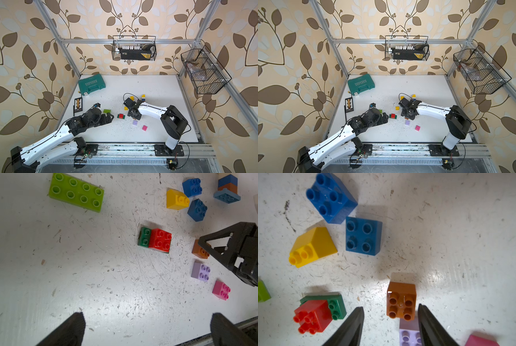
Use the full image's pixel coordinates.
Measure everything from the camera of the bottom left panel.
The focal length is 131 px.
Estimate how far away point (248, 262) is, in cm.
16.1
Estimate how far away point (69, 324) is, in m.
0.08
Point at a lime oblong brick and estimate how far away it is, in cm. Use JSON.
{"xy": [76, 191], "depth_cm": 17.5}
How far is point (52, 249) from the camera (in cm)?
17.1
